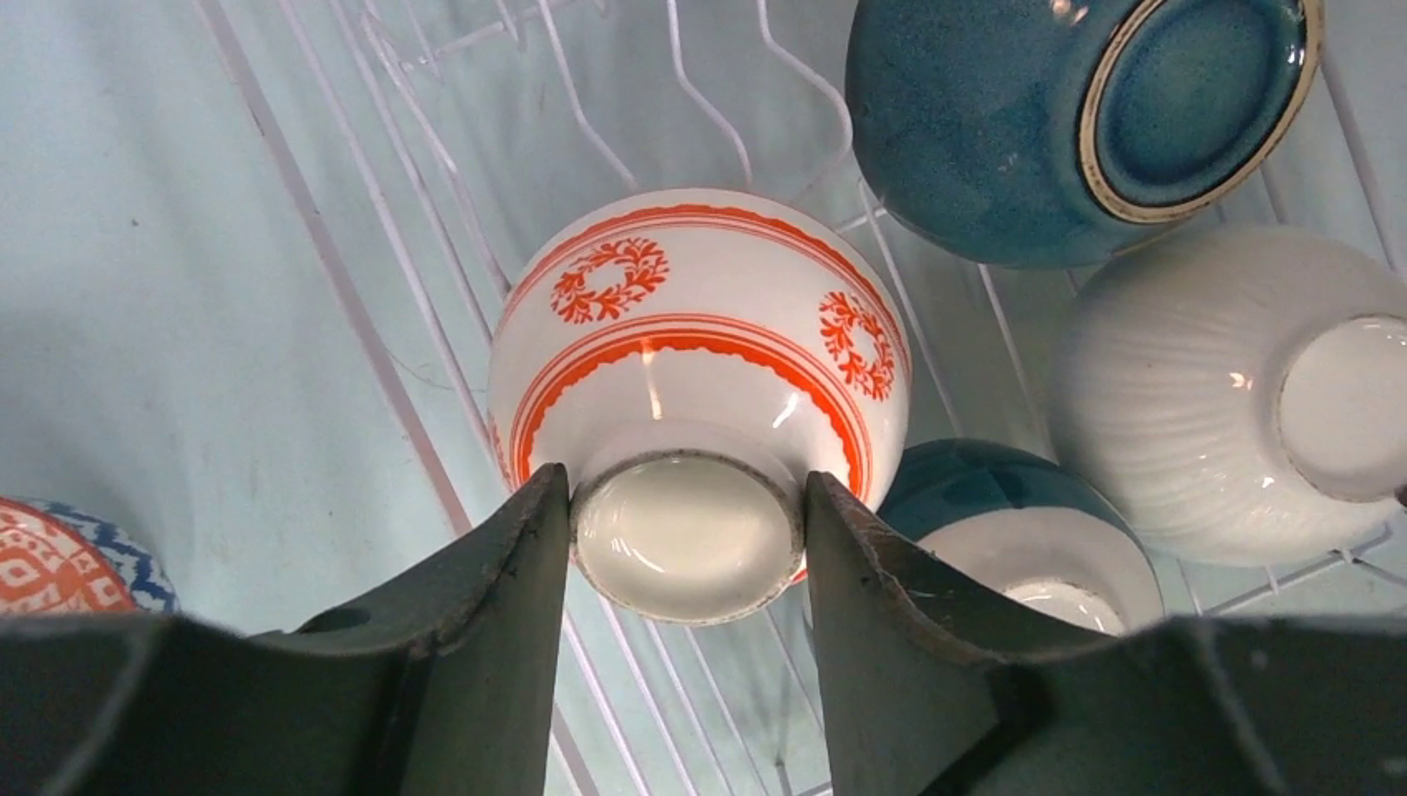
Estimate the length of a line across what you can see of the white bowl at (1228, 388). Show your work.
Real size: about 10.7 cm
Opposite edges: (1227, 228), (1227, 563)
Size in the image = 563 - 228 = 335 px
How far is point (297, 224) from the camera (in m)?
0.269
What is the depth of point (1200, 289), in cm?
21.6
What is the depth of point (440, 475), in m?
0.279
